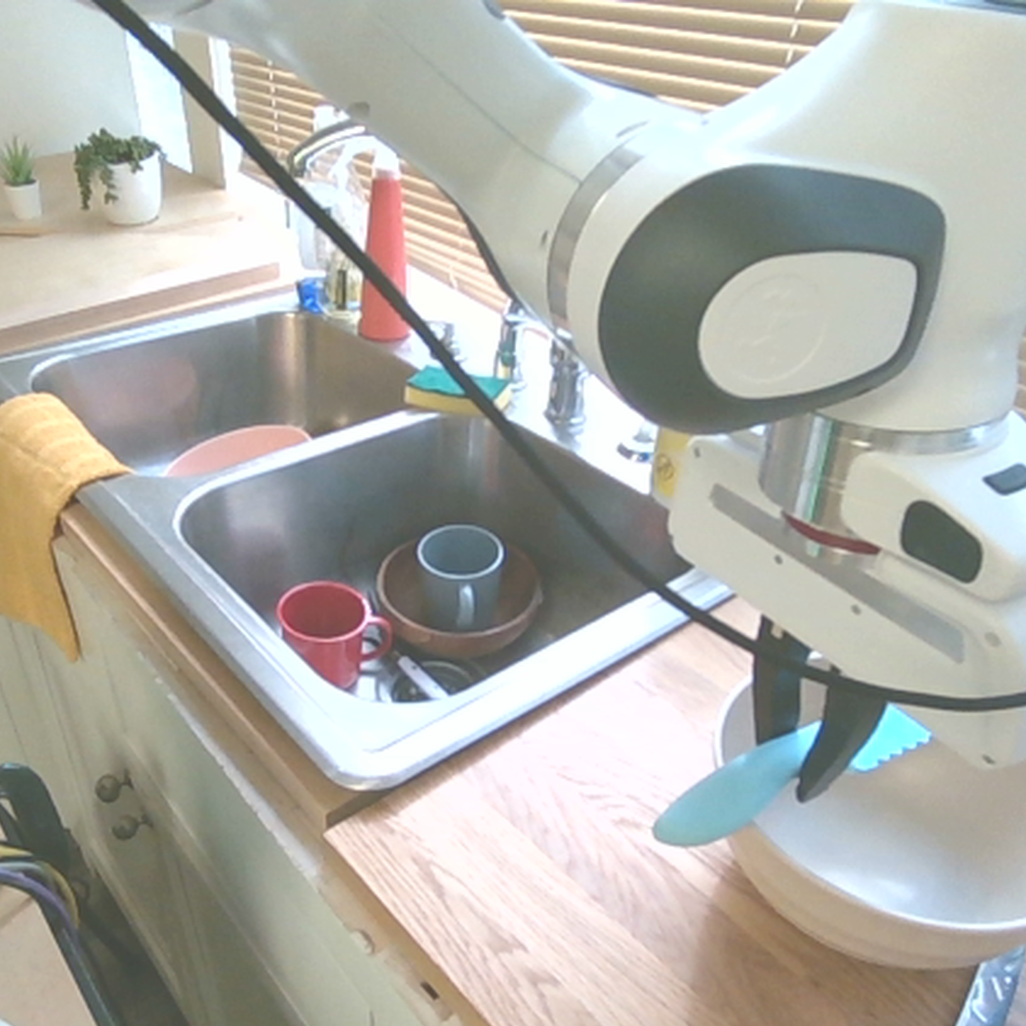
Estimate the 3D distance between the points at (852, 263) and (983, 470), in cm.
11.0
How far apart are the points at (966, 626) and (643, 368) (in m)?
0.170
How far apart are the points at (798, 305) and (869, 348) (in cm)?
3.0
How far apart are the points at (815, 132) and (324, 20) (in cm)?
15.9
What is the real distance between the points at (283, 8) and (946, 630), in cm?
32.1
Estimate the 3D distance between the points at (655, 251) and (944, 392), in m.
0.128
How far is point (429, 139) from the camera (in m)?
0.352
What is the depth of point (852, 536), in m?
0.381
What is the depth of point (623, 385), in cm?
30.6
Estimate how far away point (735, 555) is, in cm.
45.9
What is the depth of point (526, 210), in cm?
35.2
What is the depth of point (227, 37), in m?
0.295
